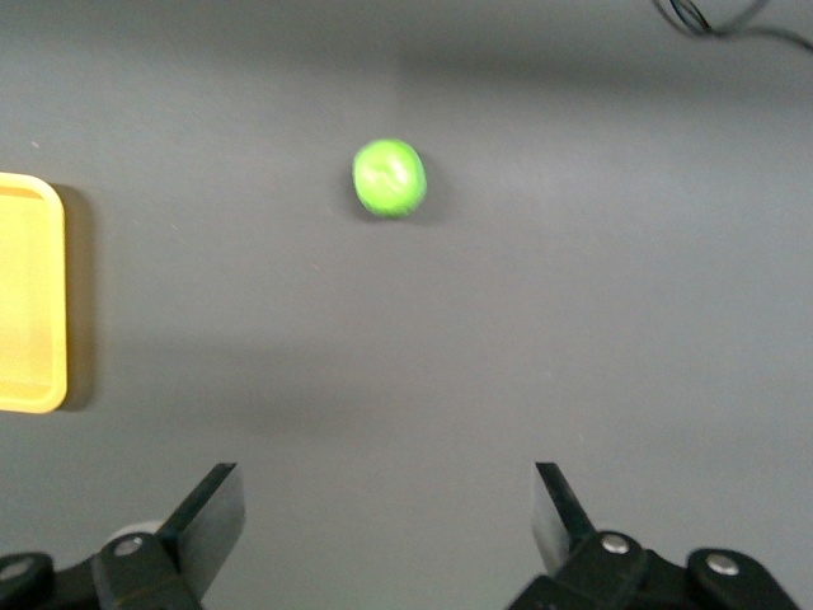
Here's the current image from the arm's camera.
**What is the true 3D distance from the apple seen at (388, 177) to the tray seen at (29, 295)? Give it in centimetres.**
It comes to 43.8 cm.

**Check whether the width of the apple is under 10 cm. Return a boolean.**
True

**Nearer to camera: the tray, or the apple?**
The apple.

